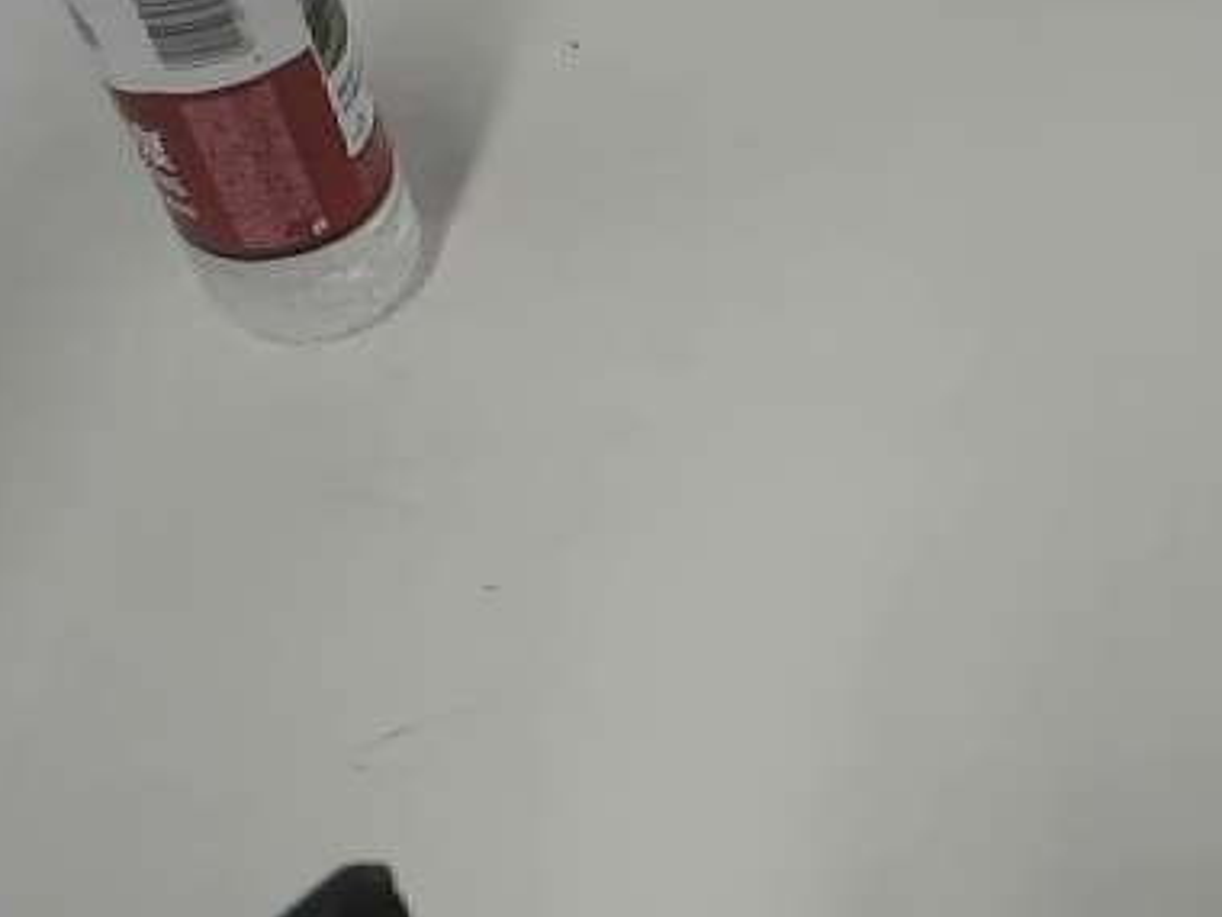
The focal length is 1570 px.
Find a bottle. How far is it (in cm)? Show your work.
Pixel: (252, 117)
Edges: (136, 152), (356, 45)
Apparent size = √((356 - 136)² + (152 - 45)²) = 245 px
Actual size ≈ 6.1 cm
Depth = focal length · actual size / apparent size = 1570 · 6.1 / 245 = 39.1 cm
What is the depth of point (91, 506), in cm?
42.0
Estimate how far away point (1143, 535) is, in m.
0.41
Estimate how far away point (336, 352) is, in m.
0.45
